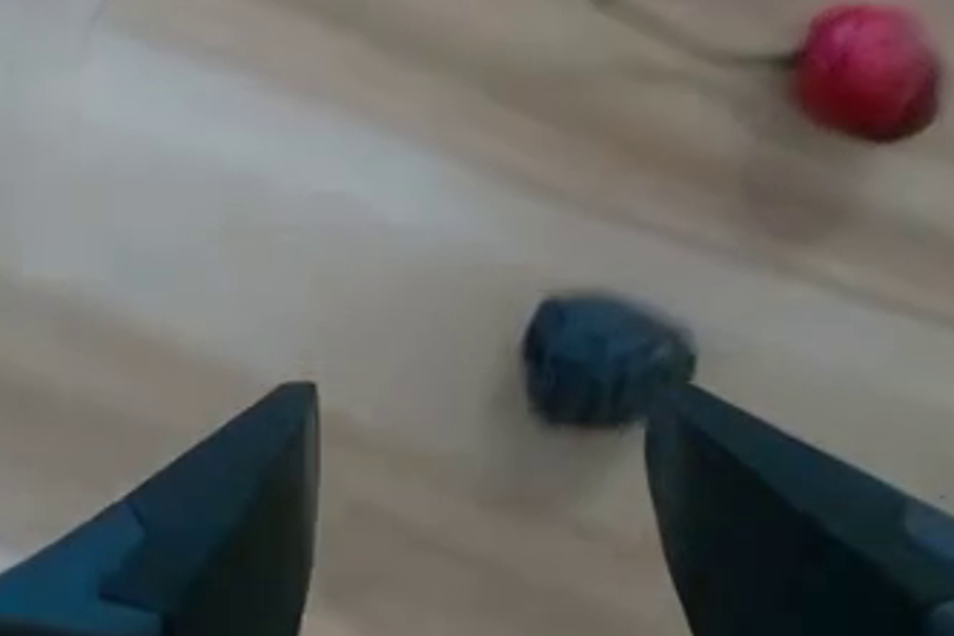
Suppose a haze effect is added that grows stronger toward the top of the picture; which of the small red fruit at pixel column 869, row 70 or the dark bumpy berry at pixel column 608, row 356 looks hazier?
Answer: the small red fruit
Would pulling the dark bumpy berry toward the small red fruit at pixel column 869, row 70 mean dragging it to the right in the image?
Answer: yes
If a vertical crop line were drawn between the dark bumpy berry and the small red fruit at pixel column 869, row 70, which side, right or left, should you keep to retain the dark bumpy berry?
Answer: left
In standard image coordinates, where y grows downward, which of the dark bumpy berry or the small red fruit at pixel column 869, row 70 has the smaller y value?
Answer: the small red fruit
